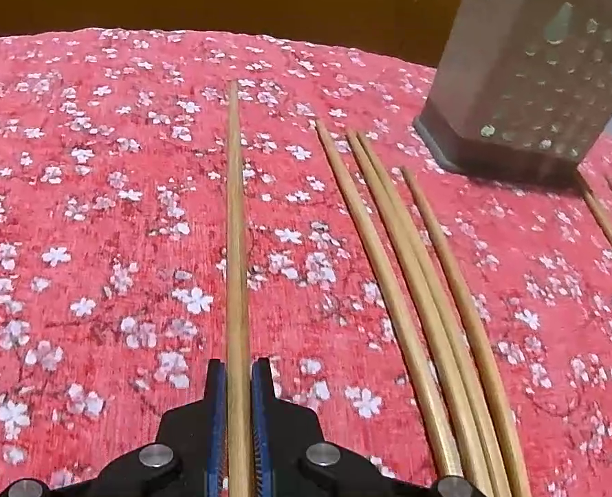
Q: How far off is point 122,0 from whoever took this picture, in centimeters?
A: 103.3 centimeters
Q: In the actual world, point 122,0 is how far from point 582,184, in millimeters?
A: 1270 millimeters
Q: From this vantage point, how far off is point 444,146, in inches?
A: 9.5 inches
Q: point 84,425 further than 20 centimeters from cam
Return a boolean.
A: False
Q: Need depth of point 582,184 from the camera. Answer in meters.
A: 0.280 meters
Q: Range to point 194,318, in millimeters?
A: 137 millimeters
